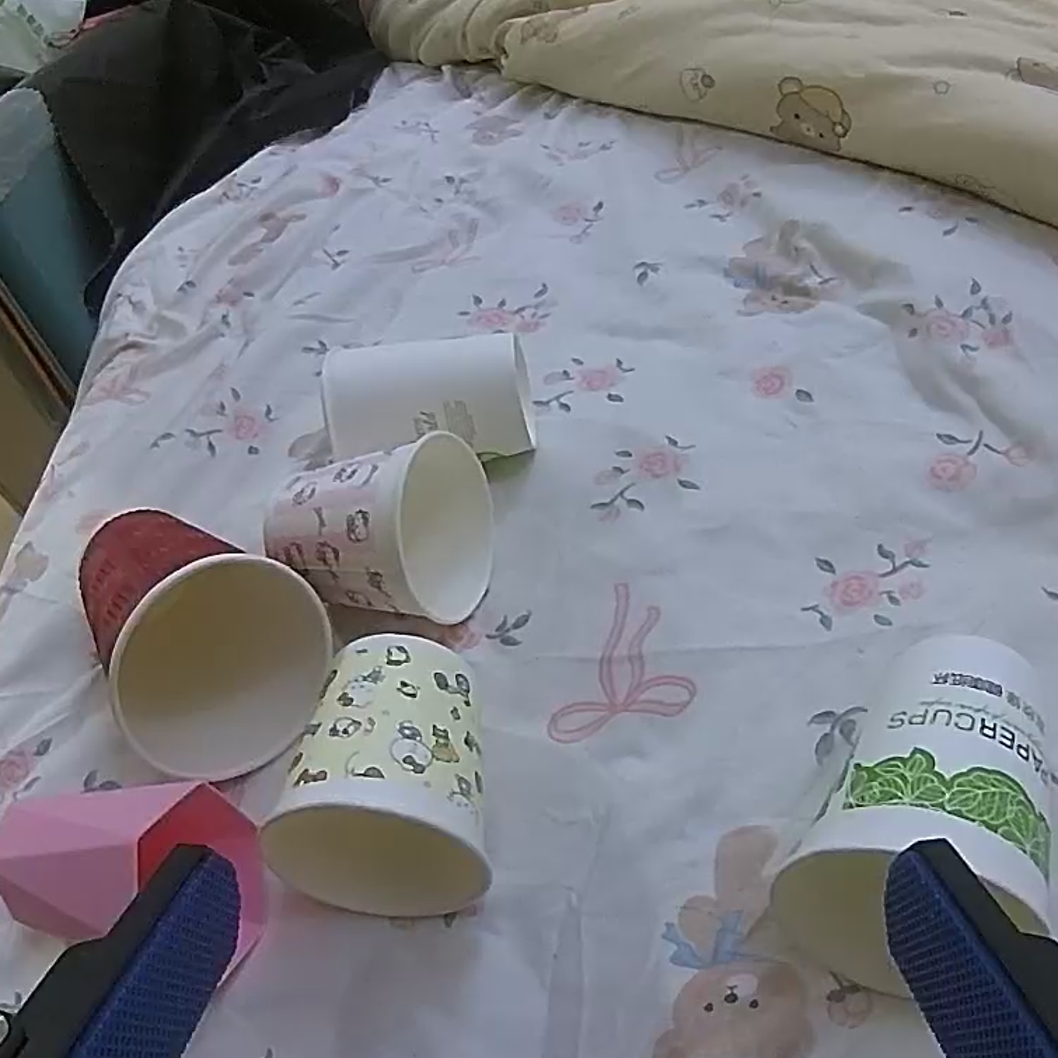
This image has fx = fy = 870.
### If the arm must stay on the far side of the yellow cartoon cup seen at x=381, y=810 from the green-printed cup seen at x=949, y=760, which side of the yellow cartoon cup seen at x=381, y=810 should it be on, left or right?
left

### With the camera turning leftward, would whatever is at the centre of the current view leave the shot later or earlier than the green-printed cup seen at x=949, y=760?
later

